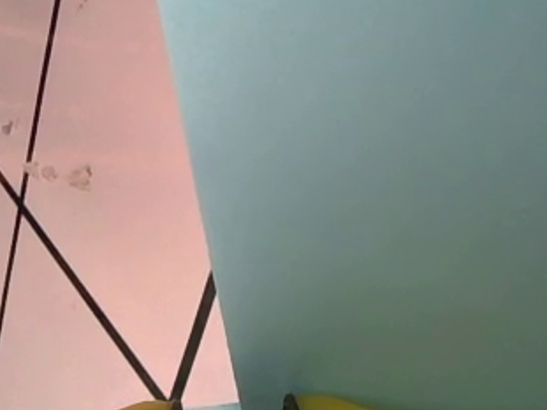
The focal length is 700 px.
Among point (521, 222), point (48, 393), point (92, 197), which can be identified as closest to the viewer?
point (521, 222)

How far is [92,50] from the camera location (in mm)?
189

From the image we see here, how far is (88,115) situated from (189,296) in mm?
65

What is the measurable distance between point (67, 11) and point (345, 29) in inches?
5.02

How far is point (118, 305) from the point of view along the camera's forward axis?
18.7cm

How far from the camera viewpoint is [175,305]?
166 millimetres

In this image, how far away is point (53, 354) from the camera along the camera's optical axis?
21.9 centimetres

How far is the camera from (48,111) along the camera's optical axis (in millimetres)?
212

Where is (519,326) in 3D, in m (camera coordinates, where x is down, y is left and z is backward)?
(0.015, -0.030, -0.089)

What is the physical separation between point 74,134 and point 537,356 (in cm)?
14.8

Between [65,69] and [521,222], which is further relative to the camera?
[65,69]

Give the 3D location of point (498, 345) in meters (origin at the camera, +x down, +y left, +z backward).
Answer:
(0.018, -0.028, -0.091)

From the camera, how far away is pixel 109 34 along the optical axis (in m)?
0.181

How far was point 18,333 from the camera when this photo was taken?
24.1cm

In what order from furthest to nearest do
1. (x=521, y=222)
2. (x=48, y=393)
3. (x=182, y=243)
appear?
(x=48, y=393) → (x=182, y=243) → (x=521, y=222)

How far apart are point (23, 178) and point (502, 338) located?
0.593 ft

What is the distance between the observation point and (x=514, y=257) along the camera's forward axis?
0.088 meters

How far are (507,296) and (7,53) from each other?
199 millimetres

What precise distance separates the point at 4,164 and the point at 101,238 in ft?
0.235

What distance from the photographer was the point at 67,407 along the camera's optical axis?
0.214 metres

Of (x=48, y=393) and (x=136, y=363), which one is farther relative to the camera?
(x=48, y=393)

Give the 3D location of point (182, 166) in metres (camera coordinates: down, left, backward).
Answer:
(-0.009, 0.021, -0.161)
